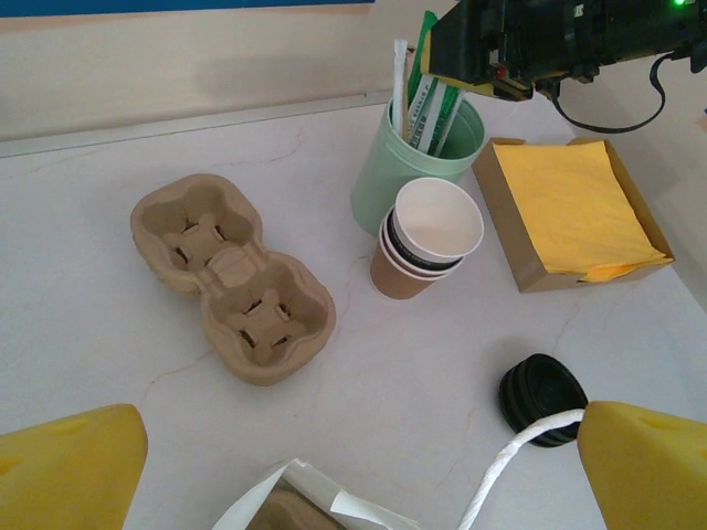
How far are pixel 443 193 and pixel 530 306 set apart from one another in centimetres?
21.9

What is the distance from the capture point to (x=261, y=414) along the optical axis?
1.359 feet

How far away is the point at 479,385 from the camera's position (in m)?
0.479

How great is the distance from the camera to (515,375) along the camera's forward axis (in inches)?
17.72

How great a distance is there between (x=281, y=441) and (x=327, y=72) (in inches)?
19.05

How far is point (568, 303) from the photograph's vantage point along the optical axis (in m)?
0.559

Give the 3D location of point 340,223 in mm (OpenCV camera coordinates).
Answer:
(-16, -50, 533)

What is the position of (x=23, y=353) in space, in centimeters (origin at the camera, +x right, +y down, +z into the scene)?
(-30.0, 8.1, 39.0)

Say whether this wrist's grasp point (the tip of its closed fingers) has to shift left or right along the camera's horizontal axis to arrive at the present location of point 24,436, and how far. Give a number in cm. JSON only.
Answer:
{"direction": "left", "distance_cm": 6.0}

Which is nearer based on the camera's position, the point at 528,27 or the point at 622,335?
the point at 528,27

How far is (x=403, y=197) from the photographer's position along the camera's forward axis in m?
0.405

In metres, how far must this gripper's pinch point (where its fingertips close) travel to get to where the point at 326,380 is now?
0.361

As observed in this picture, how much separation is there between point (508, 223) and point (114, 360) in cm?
47.3

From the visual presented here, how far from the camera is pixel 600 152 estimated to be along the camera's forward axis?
636 millimetres

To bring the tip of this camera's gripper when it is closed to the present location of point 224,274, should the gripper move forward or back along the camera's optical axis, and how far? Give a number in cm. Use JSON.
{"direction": "forward", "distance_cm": 29.4}

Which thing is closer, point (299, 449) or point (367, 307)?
point (299, 449)

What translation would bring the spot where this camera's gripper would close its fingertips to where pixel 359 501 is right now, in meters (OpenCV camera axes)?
(0.001, 0.076, 0.108)

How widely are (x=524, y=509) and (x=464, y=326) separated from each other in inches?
7.64

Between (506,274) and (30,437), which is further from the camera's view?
(506,274)

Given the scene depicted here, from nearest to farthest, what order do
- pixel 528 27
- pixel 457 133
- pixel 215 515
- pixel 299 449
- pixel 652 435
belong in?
pixel 652 435 → pixel 528 27 → pixel 215 515 → pixel 299 449 → pixel 457 133

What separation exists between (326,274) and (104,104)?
336mm

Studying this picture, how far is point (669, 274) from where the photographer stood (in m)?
0.626

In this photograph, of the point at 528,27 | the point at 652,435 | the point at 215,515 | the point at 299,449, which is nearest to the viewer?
the point at 652,435

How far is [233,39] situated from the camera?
50.9cm

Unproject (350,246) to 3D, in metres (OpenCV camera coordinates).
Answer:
(-0.004, -0.021, 0.522)

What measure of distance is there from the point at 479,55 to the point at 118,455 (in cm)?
33.7

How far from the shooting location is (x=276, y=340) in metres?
0.412
